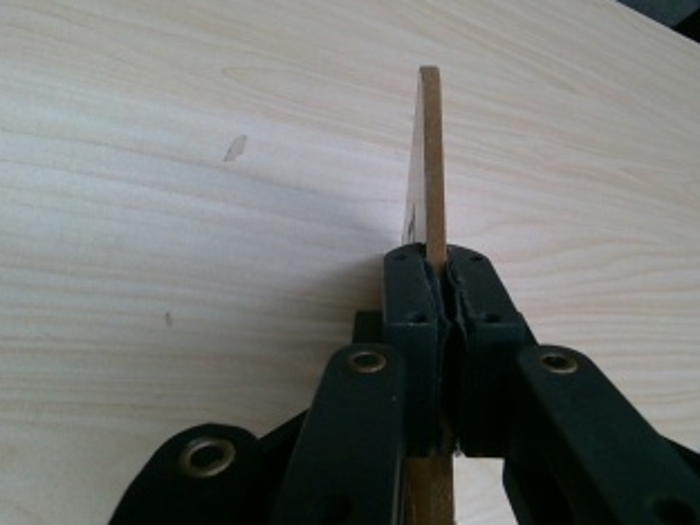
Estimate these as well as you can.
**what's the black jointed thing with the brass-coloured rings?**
it's a robot gripper.

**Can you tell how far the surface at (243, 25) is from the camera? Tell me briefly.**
246 mm or so.

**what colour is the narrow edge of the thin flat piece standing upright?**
the narrow edge is brown.

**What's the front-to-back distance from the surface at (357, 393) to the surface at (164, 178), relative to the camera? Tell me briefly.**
Estimated 141 mm.

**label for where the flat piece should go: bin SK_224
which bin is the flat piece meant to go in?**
bin SK_224

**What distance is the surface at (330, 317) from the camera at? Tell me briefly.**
Looks like 220 mm.

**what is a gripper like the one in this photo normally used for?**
it's used for grabbing and holding things.

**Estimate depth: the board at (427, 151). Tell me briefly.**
114 mm.

